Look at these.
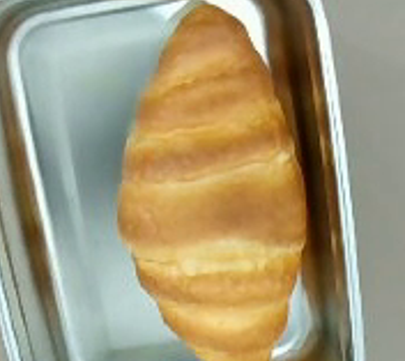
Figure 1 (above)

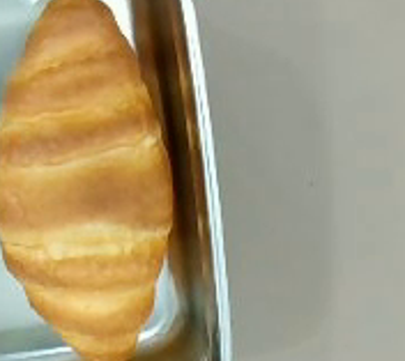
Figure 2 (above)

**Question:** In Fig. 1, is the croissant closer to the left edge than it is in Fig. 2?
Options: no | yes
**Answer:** no

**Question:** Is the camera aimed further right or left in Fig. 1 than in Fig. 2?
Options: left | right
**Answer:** left

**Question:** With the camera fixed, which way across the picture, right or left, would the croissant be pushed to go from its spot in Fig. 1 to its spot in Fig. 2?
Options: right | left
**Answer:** left

